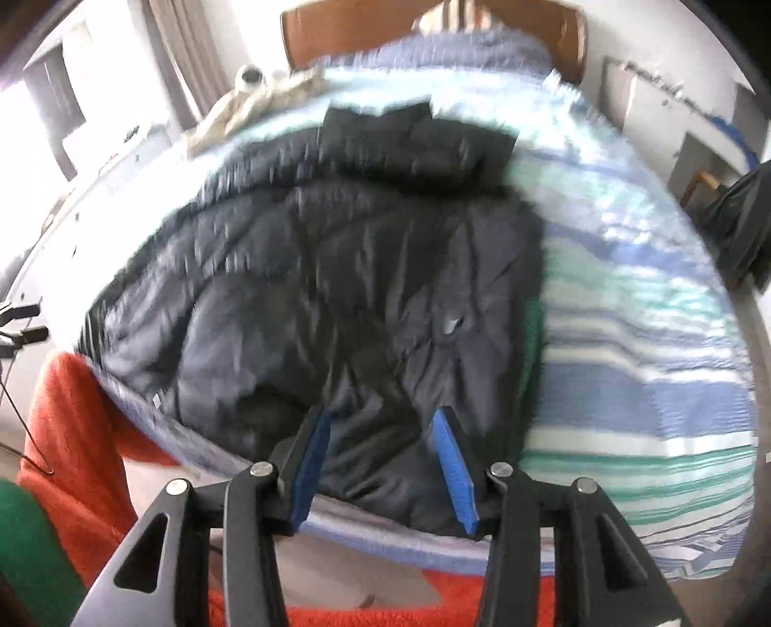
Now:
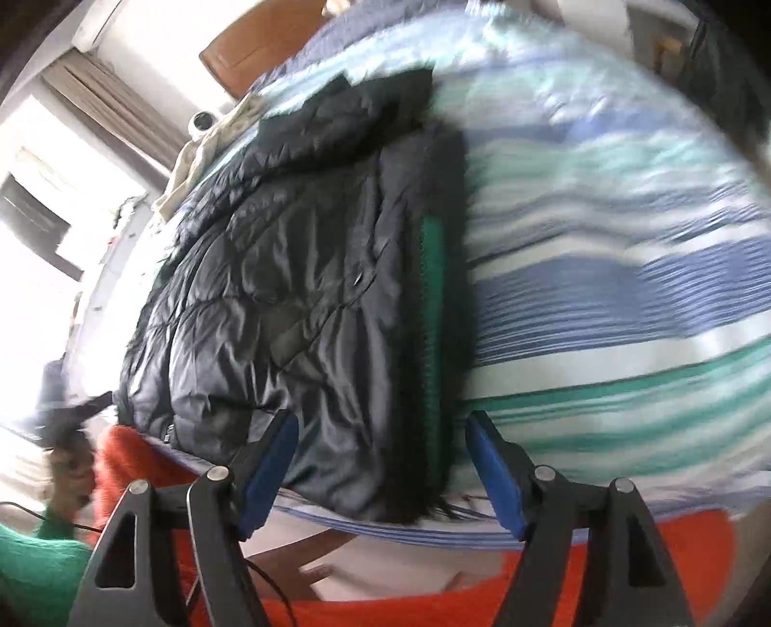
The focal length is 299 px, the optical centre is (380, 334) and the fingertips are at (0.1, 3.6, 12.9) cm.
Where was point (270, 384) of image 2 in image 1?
[346, 394]
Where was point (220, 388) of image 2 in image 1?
[277, 381]
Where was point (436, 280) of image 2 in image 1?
[530, 353]
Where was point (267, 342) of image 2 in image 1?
[347, 352]
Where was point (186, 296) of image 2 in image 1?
[225, 257]
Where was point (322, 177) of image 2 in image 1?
[409, 201]
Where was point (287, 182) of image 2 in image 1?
[373, 188]
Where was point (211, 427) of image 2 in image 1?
[247, 416]
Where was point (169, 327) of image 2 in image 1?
[194, 282]
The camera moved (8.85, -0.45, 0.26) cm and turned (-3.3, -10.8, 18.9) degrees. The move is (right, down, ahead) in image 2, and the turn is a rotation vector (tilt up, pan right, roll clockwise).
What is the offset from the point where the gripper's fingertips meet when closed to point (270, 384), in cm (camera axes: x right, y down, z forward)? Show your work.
In image 1: (346, 394)
Lens distortion: small
Without the rotation = (346, 394) rotated by (3.3, 10.8, -18.9) degrees = (420, 375)
Parallax in x = 420 - 270 = 150 px
Pixels from centre = 420 - 380 = 40 px
Depth = (focal length × move right - pixels from centre × move ahead) / parallax = (299 × 8.85 - 40 × 0.26) / 150 = (2646.15 - 10.4) / 150 = 2635.75 / 150 = 17.6 cm
Right of the camera ≈ -6.9 cm
Down from the camera ≈ 3.1 cm
Offset = (right, down, depth) - fingertips = (-6.9, 3.1, 17.6) - (0.1, 3.6, 12.9) = (-7.0, -0.5, 4.7) cm
Would the fingertips close on that exact spot? no
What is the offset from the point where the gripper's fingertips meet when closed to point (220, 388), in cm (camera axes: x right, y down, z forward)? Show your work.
In image 1: (277, 381)
Lens distortion: too large to triangulate
Estimated depth ≈ 18.7 cm
Right of the camera ≈ -11.3 cm
Down from the camera ≈ 3.8 cm
Offset = (right, down, depth) - fingertips = (-11.3, 3.8, 18.7) - (0.1, 3.6, 12.9) = (-11.4, 0.2, 5.8) cm
Would the fingertips close on that exact spot? no
